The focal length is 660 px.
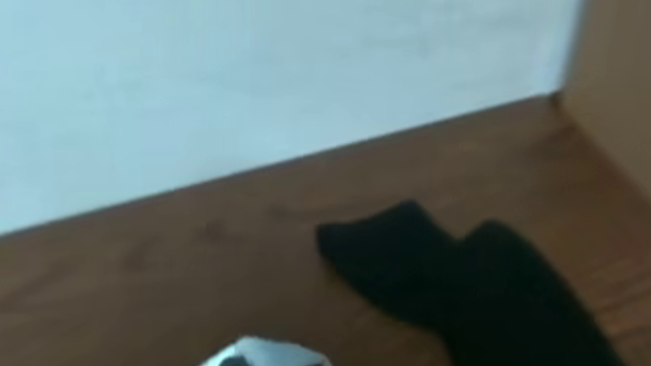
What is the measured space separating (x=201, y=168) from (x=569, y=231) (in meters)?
0.400

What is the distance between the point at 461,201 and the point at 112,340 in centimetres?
39.5

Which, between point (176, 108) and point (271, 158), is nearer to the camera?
point (176, 108)

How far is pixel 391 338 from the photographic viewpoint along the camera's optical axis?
2.022ft

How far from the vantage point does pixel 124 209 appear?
742 millimetres

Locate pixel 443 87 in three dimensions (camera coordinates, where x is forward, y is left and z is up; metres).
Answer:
(0.784, -0.137, 0.112)

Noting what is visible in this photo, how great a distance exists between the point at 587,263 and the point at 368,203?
22.6 centimetres

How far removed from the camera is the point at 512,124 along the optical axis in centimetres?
82.4

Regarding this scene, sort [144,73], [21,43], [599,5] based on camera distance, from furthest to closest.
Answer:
[599,5] → [144,73] → [21,43]

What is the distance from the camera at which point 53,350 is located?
61.2 cm

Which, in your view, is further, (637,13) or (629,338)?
(637,13)

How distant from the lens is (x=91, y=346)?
0.615 meters

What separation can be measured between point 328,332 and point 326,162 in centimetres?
23.0

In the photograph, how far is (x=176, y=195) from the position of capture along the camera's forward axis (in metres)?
0.756

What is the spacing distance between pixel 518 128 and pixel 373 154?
18.1cm

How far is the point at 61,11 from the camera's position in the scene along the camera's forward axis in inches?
22.34

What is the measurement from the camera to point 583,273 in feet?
2.183

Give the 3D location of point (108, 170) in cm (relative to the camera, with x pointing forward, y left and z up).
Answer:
(70.3, 24.0, 1.3)

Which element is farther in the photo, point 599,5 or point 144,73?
point 599,5

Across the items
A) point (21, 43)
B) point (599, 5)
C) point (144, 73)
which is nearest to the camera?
point (21, 43)

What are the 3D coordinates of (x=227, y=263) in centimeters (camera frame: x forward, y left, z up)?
(68.1, 10.3, -8.4)

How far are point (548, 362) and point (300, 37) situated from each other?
382mm

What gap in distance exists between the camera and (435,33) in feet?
2.368
